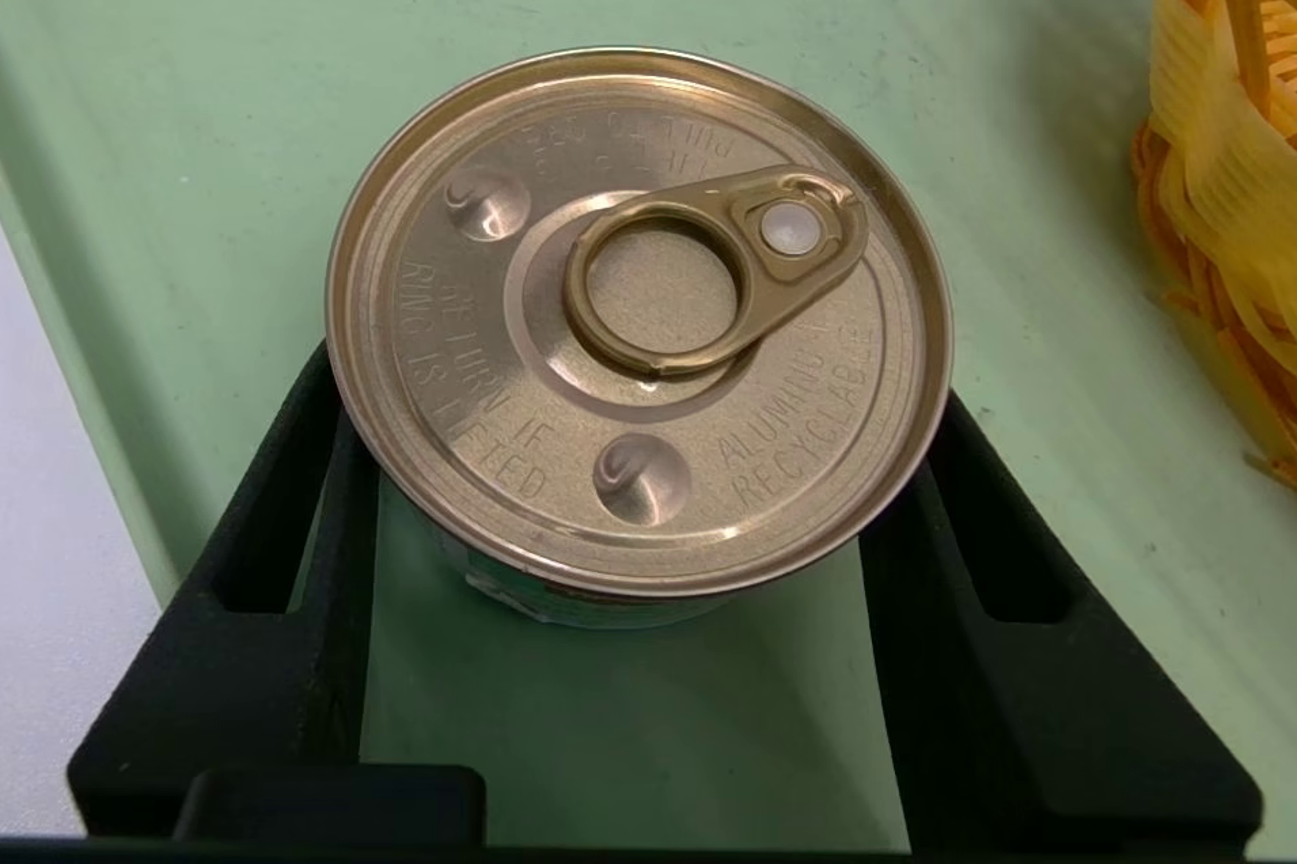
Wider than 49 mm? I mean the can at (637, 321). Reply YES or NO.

YES.

